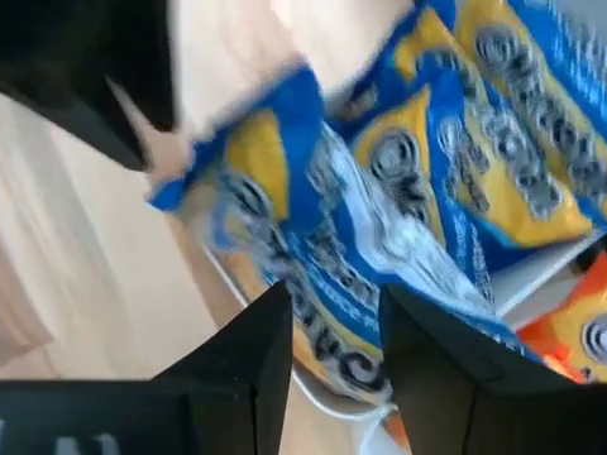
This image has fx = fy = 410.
Suppose a check flags an error unless the orange-red packet at <598, 329> sits left of the gripper from the camera's view. Would the check pass?

no

After the wrist spins the camera 360 degrees about its viewing axis, where does the blue Maruchan noodle packet at <548, 63> appear, right or left?

right

